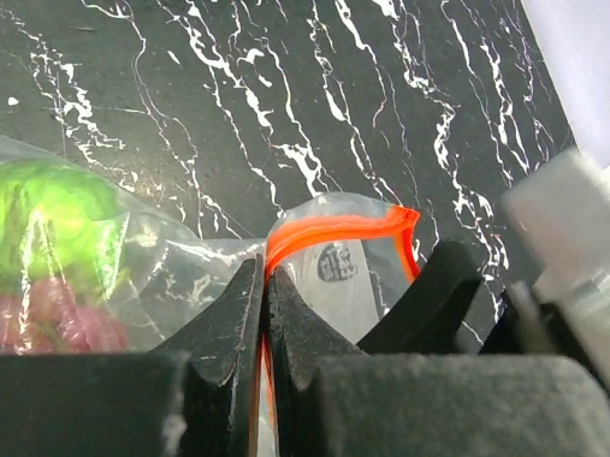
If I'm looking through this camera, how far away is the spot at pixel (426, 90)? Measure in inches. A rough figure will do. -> 17 in.
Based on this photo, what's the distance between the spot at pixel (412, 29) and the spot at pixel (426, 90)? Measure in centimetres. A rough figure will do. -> 6 cm.
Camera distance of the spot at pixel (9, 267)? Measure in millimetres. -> 231 mm.
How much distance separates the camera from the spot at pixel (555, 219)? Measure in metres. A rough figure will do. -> 0.12 m.
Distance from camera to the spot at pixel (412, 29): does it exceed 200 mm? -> Yes.
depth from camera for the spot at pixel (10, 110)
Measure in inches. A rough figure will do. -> 9 in.
